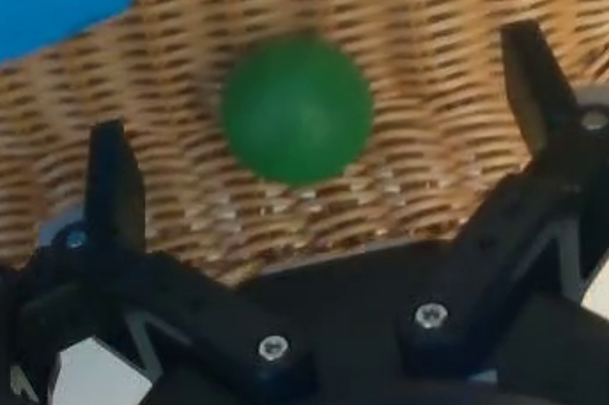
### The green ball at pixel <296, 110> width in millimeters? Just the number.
43

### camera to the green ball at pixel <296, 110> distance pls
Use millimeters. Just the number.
297

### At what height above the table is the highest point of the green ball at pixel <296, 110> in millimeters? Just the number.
49

